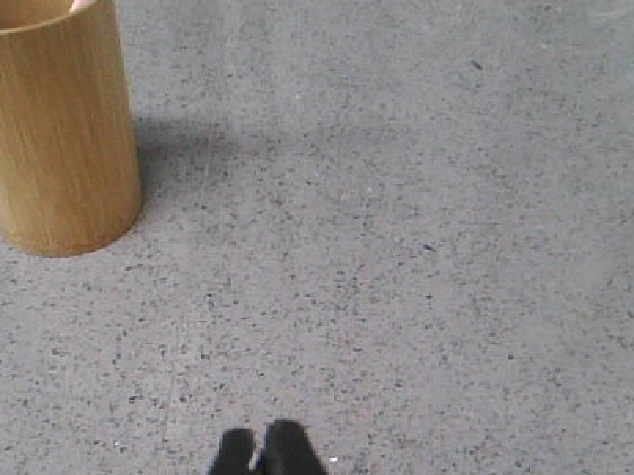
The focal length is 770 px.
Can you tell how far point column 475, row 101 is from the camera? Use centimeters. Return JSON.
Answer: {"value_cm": 49.8}
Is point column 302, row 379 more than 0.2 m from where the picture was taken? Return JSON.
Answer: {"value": true}
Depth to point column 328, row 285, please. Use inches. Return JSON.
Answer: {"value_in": 15.1}
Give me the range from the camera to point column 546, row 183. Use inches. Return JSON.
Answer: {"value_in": 17.6}
